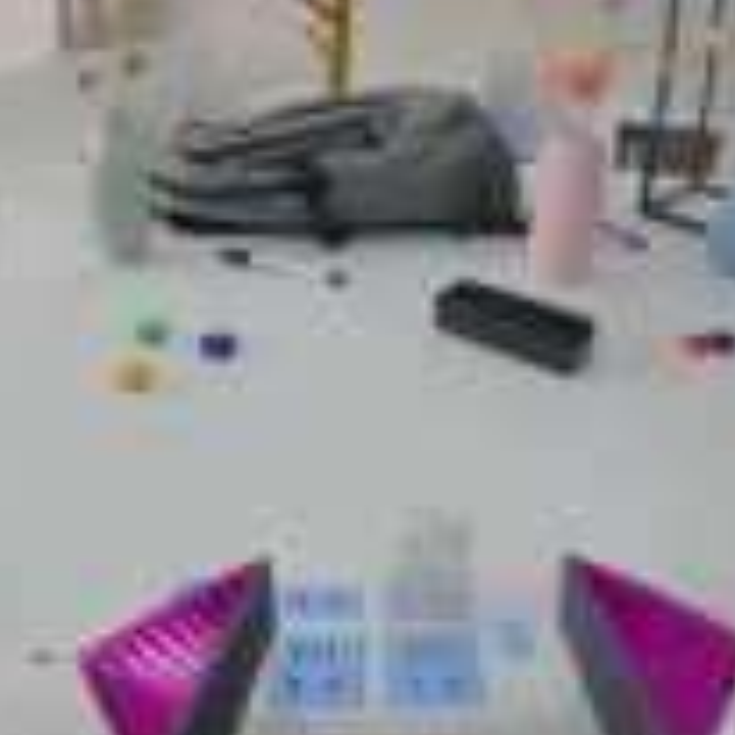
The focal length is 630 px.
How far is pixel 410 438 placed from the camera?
1.312 ft

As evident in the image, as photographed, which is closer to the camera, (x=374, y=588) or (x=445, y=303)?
(x=374, y=588)

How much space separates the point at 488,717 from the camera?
0.659 ft

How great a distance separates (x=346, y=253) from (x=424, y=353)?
0.806ft

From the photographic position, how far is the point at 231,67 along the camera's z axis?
8.241ft

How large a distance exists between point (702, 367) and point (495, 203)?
350 mm

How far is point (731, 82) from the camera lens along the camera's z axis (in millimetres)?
2518

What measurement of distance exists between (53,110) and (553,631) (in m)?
1.68

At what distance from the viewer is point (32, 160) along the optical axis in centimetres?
146.2

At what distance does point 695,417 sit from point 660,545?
0.15m

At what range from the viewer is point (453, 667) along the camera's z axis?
8.68 inches

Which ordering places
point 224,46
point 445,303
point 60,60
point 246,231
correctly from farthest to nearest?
point 224,46 > point 60,60 > point 246,231 > point 445,303

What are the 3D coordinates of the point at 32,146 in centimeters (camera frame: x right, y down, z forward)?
(-92.5, -57.9, 144.0)

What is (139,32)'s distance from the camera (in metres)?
2.39

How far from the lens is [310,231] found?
725 mm

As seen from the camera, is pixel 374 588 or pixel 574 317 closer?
pixel 374 588

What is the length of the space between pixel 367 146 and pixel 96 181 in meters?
0.32

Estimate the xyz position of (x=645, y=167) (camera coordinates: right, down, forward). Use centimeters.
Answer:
(42.4, -30.5, 85.6)

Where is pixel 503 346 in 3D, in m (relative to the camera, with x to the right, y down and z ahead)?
(0.109, -0.017, 0.496)

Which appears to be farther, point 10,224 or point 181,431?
point 10,224

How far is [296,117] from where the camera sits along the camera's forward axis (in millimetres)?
744

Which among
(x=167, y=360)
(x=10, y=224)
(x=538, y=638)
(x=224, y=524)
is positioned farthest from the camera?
(x=10, y=224)

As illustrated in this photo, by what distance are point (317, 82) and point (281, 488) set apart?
2.57 m
